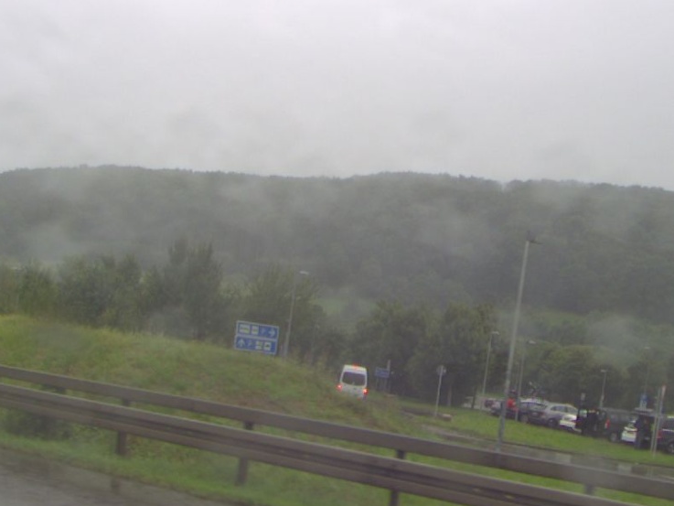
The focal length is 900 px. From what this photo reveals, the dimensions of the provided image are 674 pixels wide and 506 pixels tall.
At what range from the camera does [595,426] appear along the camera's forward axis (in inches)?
1912

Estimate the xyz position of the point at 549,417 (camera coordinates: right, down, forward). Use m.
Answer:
(12.69, 9.41, 52.77)

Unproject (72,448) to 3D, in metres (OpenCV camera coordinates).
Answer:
(-3.29, 2.34, 11.09)

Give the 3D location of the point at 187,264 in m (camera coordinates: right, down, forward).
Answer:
(-10.08, 0.84, 61.64)

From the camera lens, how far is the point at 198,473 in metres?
10.5

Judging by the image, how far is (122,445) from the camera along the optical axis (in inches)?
452

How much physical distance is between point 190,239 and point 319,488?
174 feet

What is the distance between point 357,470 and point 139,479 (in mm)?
2631

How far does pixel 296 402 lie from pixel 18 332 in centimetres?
658

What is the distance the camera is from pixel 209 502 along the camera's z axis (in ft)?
30.8

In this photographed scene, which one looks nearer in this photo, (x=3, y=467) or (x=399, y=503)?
(x=399, y=503)

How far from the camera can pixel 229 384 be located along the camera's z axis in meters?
15.0

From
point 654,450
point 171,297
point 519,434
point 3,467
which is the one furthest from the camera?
point 171,297

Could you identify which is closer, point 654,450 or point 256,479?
point 256,479

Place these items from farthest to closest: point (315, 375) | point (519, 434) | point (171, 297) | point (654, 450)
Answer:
point (171, 297) → point (519, 434) → point (654, 450) → point (315, 375)

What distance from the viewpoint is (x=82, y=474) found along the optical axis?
10.4 metres

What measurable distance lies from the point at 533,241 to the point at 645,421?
77.2 feet

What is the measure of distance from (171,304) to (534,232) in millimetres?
39794

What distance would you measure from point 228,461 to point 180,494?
1.09 metres

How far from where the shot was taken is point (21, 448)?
11085mm

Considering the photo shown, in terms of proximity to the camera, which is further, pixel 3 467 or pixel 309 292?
pixel 309 292

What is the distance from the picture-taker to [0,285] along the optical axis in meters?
56.5

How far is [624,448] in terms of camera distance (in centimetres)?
4278
